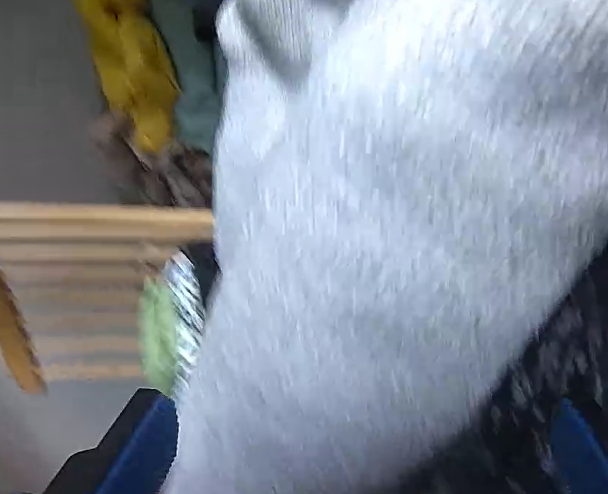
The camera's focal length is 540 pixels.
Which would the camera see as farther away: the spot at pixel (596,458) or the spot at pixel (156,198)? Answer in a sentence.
I think the spot at pixel (156,198).
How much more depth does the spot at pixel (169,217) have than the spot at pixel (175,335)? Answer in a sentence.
I'd say 4.1 inches.
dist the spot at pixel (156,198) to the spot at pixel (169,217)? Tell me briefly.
29.3 inches or so.
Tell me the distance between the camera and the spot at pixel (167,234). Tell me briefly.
Somewhere near 26.4 inches.
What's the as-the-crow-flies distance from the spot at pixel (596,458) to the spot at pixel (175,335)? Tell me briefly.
Estimated: 21.0 inches.
